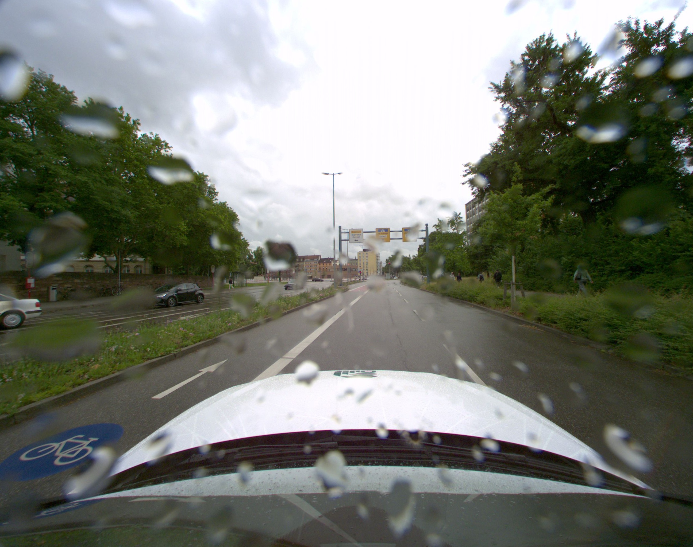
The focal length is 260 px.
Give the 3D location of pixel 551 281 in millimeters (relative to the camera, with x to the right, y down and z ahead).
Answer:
(13244, 617, 17192)

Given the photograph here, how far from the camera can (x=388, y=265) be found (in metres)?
79.4

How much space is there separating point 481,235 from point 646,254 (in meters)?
7.98

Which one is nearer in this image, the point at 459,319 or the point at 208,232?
the point at 459,319

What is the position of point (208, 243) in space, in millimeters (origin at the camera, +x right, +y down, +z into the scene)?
(-18026, -3541, 32847)

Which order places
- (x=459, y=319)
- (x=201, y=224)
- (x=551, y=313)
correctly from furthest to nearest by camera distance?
1. (x=201, y=224)
2. (x=459, y=319)
3. (x=551, y=313)

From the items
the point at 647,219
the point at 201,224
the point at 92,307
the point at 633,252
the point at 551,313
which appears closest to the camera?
the point at 551,313

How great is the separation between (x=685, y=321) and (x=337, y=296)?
16.8 meters

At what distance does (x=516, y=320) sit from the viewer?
8.50 metres

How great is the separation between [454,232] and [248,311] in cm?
5878

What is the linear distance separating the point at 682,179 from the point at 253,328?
2679cm

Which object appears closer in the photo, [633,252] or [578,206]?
[633,252]

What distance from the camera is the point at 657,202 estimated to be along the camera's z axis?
1625 centimetres

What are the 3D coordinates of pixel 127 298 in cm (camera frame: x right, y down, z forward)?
(-1942, 226, 2249)

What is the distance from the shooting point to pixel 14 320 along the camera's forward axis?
897 cm

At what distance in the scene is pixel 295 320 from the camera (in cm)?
855

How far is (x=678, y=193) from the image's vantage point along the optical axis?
57.0 feet

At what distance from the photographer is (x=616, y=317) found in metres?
5.18

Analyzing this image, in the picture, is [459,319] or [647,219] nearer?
[459,319]

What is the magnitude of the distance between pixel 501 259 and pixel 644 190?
1296cm

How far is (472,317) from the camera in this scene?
30.2 ft

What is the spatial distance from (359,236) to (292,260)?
144 ft

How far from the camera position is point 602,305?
19.2 ft
